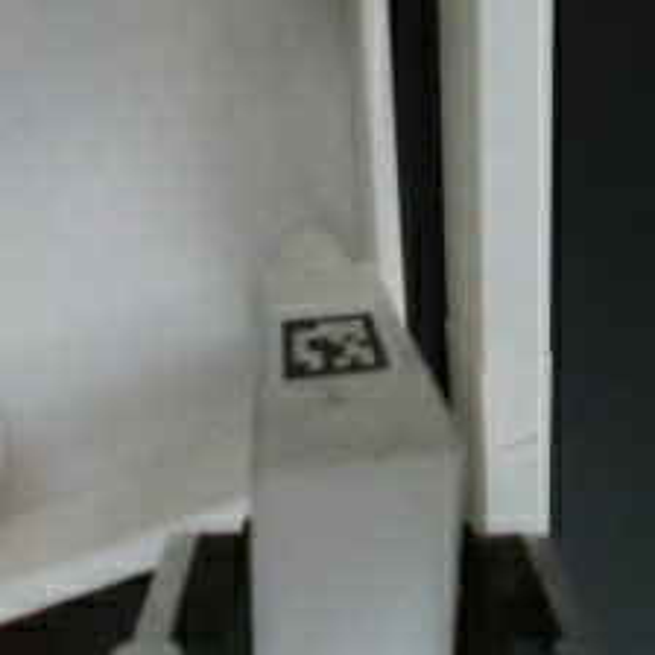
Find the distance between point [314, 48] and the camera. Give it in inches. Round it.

Around 6 inches.

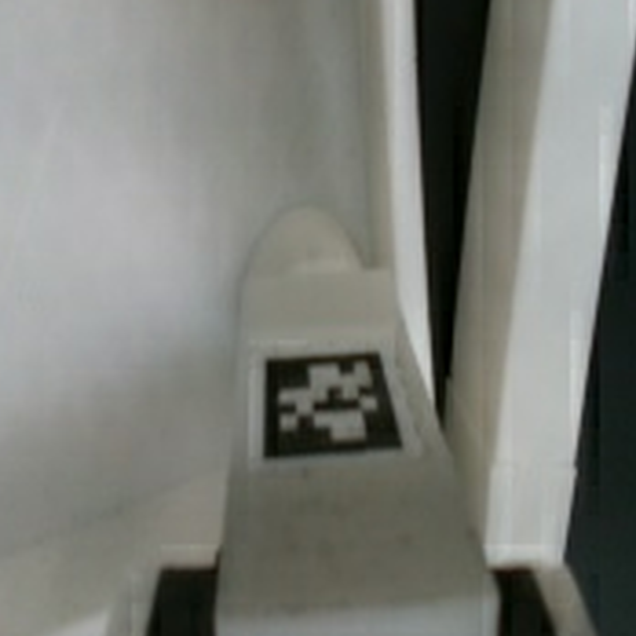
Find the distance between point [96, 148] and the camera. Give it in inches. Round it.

Around 5 inches.

